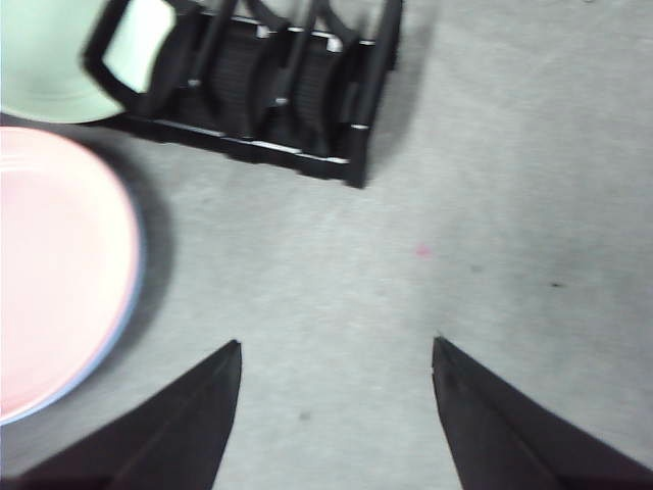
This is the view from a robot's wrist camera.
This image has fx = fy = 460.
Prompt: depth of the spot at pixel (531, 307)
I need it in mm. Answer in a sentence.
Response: Along the camera's viewing axis, the spot at pixel (531, 307) is 307 mm out.

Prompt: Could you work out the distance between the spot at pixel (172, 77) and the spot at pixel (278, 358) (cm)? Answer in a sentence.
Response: The distance separating the spot at pixel (172, 77) and the spot at pixel (278, 358) is roughly 21.4 cm.

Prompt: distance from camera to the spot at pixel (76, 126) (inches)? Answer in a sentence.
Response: Along the camera's viewing axis, the spot at pixel (76, 126) is 14.4 in out.

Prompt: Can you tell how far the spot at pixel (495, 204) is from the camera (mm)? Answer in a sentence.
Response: Seen from the camera, the spot at pixel (495, 204) lies at a depth of 331 mm.

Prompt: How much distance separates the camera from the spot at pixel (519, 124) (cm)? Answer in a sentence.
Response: The estimated depth of the spot at pixel (519, 124) from the camera is 35.1 cm.

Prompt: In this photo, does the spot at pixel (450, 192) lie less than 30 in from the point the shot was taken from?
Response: Yep

